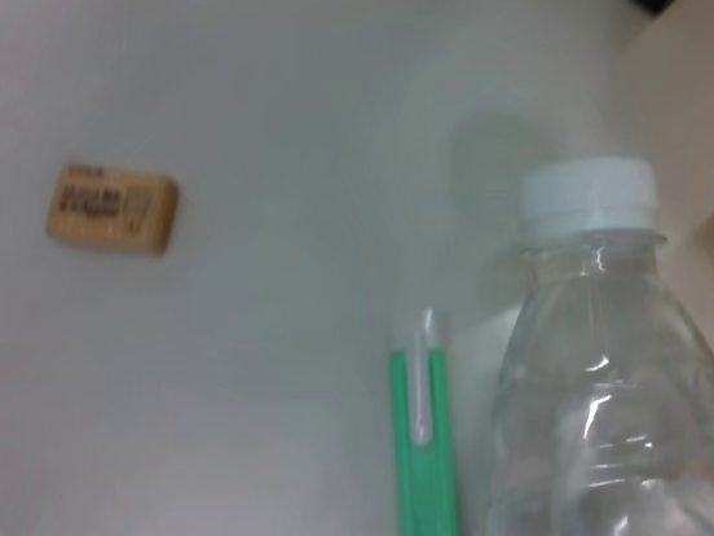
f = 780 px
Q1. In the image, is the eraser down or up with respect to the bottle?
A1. up

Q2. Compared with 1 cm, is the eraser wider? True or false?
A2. True

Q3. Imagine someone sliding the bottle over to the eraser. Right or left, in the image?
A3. left

